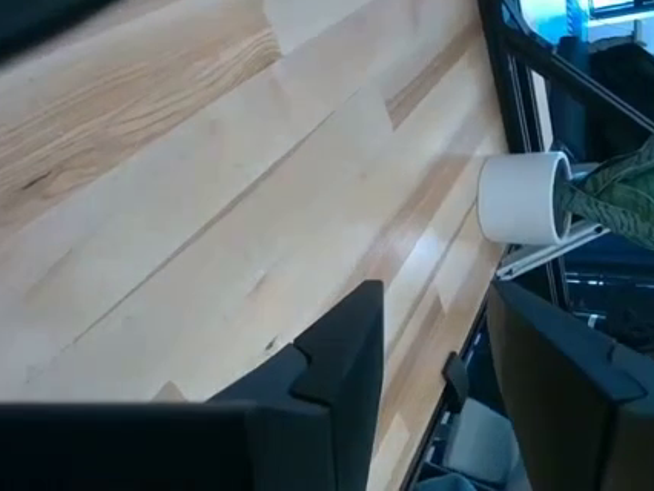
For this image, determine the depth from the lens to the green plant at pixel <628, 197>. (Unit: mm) 448 mm
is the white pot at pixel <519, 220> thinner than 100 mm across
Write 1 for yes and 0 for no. 1
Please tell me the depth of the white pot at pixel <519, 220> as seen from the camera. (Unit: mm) 495 mm
